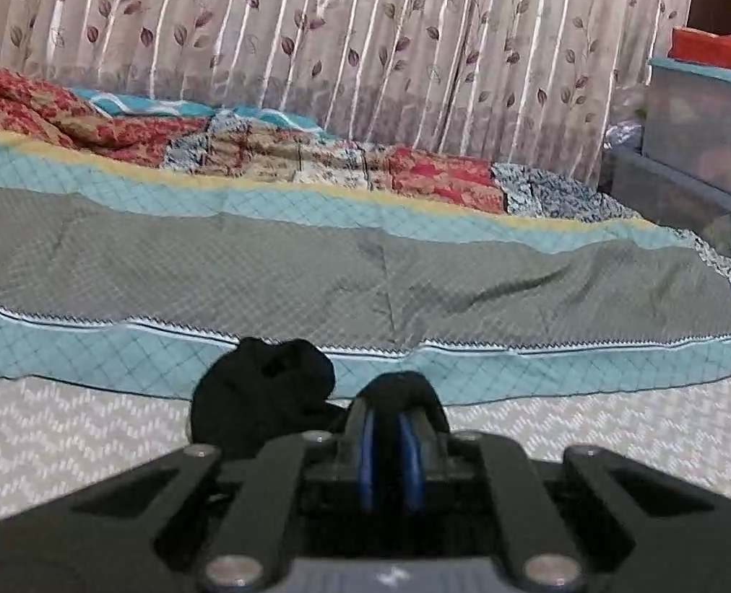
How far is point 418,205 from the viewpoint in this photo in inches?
34.83

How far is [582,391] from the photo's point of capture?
0.677 metres

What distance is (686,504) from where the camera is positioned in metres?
0.069

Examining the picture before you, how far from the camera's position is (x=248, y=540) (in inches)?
2.57

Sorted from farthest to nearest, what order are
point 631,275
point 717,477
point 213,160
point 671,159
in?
point 671,159 → point 213,160 → point 631,275 → point 717,477

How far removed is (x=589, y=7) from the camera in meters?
1.255

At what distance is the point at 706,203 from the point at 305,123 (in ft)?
3.246

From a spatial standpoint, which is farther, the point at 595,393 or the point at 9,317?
the point at 595,393

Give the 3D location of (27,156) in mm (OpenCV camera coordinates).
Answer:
(-540, -217, 712)

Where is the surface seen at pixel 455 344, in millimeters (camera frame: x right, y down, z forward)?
(115, 62, 686)

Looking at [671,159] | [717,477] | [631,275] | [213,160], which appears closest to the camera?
[717,477]

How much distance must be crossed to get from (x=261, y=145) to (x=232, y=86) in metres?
0.309

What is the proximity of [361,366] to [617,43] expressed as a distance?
1279mm

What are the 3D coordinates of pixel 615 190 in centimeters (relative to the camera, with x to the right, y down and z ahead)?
(71.9, -30.5, 141.6)

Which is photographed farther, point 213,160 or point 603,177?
point 603,177

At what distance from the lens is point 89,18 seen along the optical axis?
3.510 feet

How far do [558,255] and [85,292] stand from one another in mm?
699

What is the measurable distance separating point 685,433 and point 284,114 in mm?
1096

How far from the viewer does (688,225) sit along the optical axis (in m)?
1.124

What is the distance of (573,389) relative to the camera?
0.673 meters

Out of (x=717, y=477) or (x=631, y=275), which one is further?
(x=631, y=275)

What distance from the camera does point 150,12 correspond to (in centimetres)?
109.3
